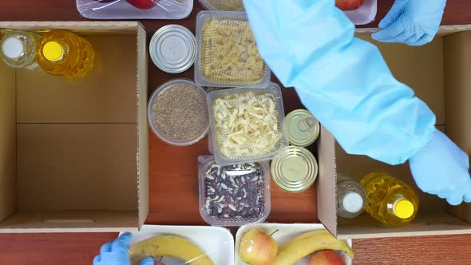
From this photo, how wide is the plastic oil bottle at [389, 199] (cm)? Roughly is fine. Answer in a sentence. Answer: Side to side, the width of the plastic oil bottle at [389, 199] is about 8 cm.
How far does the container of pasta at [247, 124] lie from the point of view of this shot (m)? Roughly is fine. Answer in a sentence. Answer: The camera is separated from the container of pasta at [247, 124] by 1.11 m.
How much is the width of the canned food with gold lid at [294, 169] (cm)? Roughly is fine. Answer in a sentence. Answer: Edge to edge, the canned food with gold lid at [294, 169] spans 8 cm.
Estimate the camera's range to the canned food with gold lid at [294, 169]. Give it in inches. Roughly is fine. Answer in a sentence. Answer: From the lens, the canned food with gold lid at [294, 169] is about 45 in away.
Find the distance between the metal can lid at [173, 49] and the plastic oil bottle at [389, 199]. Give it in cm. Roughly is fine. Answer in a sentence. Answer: Going straight from the metal can lid at [173, 49] to the plastic oil bottle at [389, 199] covers 43 cm.
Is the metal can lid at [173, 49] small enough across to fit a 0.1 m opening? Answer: yes
